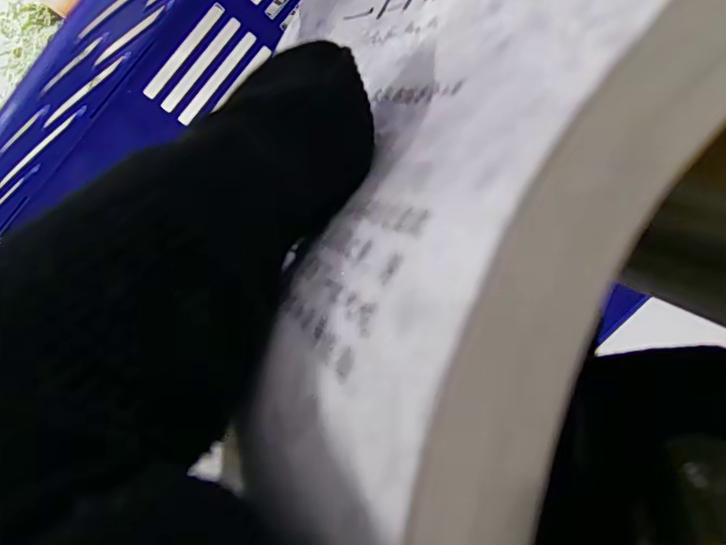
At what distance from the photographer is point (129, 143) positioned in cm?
23.9

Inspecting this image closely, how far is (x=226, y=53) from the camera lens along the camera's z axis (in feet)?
0.784

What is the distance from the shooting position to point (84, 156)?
0.779 ft

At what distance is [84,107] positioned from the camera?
209 mm

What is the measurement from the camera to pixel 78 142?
0.235m

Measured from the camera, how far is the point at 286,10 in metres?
0.239
